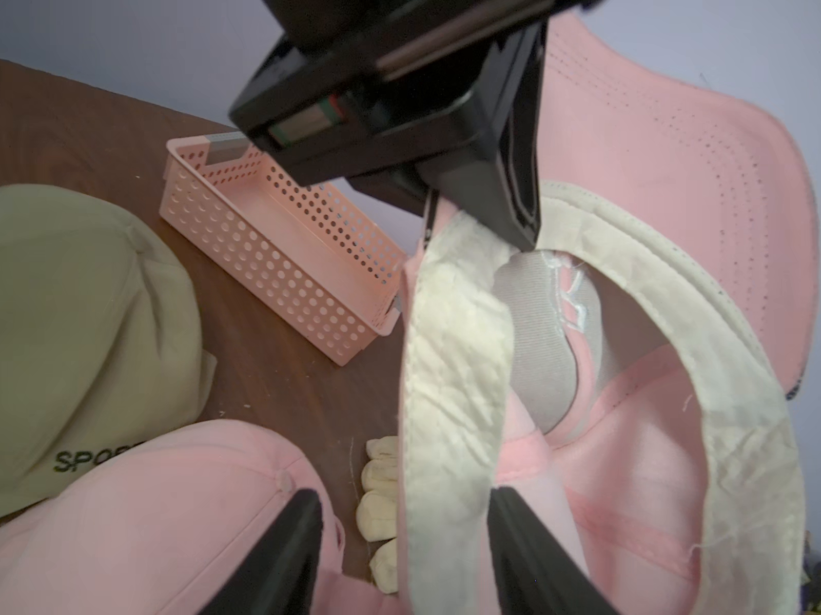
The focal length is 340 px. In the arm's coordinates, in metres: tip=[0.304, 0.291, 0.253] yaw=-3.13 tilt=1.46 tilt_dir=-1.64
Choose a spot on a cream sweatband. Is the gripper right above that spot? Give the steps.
Cream sweatband: at (451, 372)
Where the gripper would land: (391, 505)
Error right in the picture ≈ -0.006 m (measured in the arm's xy plane; from this camera angle, the point appears right of the landing spot)
Error up in the picture ≈ 0.018 m
Picture right, in the arm's axes = (cos(yaw), sin(yaw)) = (cos(-3.13), sin(-3.13)) = (-1.000, -0.012)
Picture up, in the arm's axes = (-sin(yaw), cos(yaw)) = (0.012, -1.000)
Move = error right × picture right + error up × picture up = -0.006 × (-1.000, -0.012) + 0.018 × (0.012, -1.000) = (0.006, -0.018) m
Goal = tip + move = (0.304, 0.291) + (0.006, -0.018) = (0.310, 0.273) m
Distance to move = √(0.006² + (-0.018)²) = 0.019 m
Lined up (within 0.02 m)? 0.019 < 0.02, so yes
